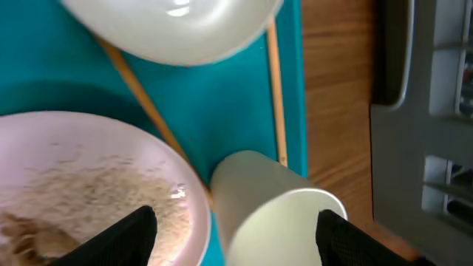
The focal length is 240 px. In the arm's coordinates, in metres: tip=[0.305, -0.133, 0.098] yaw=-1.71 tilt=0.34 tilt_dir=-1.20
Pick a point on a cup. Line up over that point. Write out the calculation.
Cup: pixel (270, 203)
Going straight down, the gripper lands at: (197, 141)
Error right in the image ≈ 0.025 m
Error up in the image ≈ -0.011 m
Image right, in the arm's axes = (cos(yaw), sin(yaw)) = (cos(-1.71), sin(-1.71)) = (-0.139, -0.990)
Image up, in the arm's axes = (-sin(yaw), cos(yaw)) = (0.990, -0.139)
Move = error right × image right + error up × image up = 0.025 × (-0.139, -0.990) + (-0.011) × (0.990, -0.139) = (-0.014, -0.023) m
Target = tip + move = (0.305, -0.133) + (-0.014, -0.023) = (0.291, -0.156) m
Distance to move = √((-0.014)² + (-0.023)²) = 0.027 m
Lined up before moving (within 0.02 m)? 0.027 ≥ 0.02, so no
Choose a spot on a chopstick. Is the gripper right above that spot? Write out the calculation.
Chopstick: pixel (112, 52)
Going straight down, the gripper lands at: (197, 141)
Error right in the image ≈ -0.052 m
Error up in the image ≈ 0.065 m
Image right, in the arm's axes = (cos(yaw), sin(yaw)) = (cos(-1.71), sin(-1.71)) = (-0.139, -0.990)
Image up, in the arm's axes = (-sin(yaw), cos(yaw)) = (0.990, -0.139)
Move = error right × image right + error up × image up = -0.052 × (-0.139, -0.990) + 0.065 × (0.990, -0.139) = (0.072, 0.042) m
Target = tip + move = (0.305, -0.133) + (0.072, 0.042) = (0.377, -0.091) m
Distance to move = √(0.072² + 0.042²) = 0.083 m
Lined up (within 0.02 m)? 0.083 ≥ 0.02, so no
